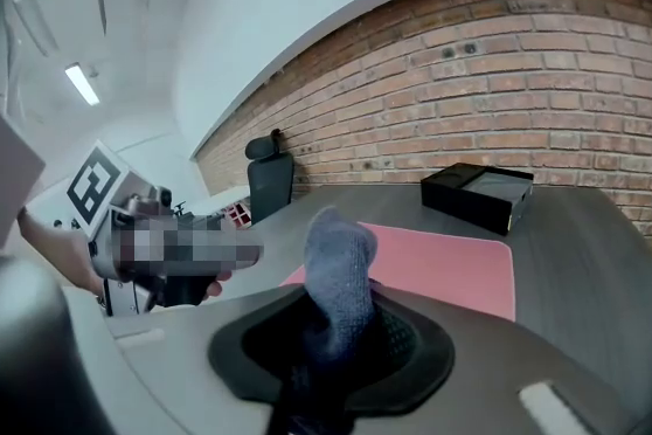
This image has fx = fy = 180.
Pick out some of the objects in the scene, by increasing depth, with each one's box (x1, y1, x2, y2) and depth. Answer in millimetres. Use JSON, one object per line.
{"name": "pink mat", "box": [362, 223, 515, 320], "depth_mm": 243}
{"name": "black box", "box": [421, 164, 533, 235], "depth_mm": 297}
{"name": "black office chair", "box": [245, 130, 294, 225], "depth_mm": 1063}

